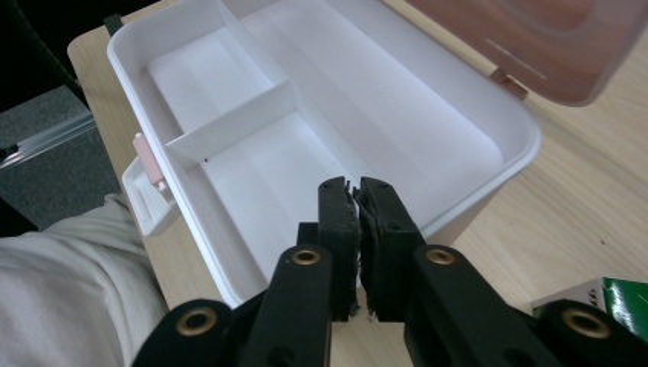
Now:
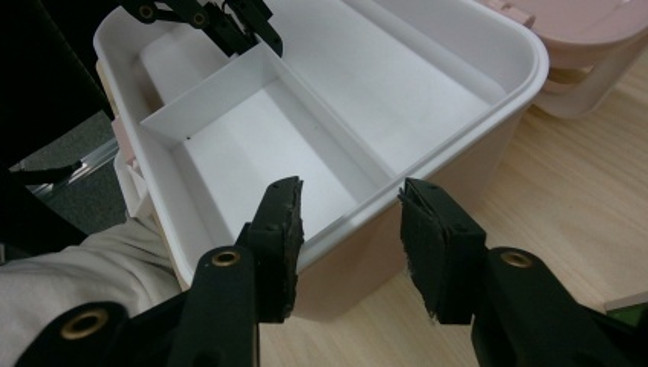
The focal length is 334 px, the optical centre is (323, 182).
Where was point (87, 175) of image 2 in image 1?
[24, 161]
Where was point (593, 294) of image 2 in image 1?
[523, 294]
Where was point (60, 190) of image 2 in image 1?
out of view
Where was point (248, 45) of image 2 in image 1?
moved
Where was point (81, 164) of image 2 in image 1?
[17, 148]
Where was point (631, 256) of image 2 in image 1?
[552, 264]
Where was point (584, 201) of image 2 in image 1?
[521, 219]
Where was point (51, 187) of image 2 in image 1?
out of view
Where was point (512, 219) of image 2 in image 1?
[465, 231]
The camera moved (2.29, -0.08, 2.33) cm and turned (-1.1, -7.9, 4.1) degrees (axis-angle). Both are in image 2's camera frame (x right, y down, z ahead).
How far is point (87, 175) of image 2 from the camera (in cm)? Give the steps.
In image 1: (24, 161)
Lens distortion: small
Without the rotation = (24, 161) rotated by (1.1, 7.9, -4.1) degrees = (97, 175)
Parallax in x = 97 − 87 = 10 px
Pixels from centre = 97 − 323 = -226 px
Depth = (focal length × move right − pixels from centre × move ahead) ÷ parallax = (334 × 2.29 − (-226) × 2.33) ÷ 10 = (764.86 − (-526.58)) ÷ 10 = 1291.44 ÷ 10 = 129.1 cm
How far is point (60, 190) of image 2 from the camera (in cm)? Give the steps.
In image 1: out of view, so can't triangulate
Depth by eye ≈ 129.2 cm
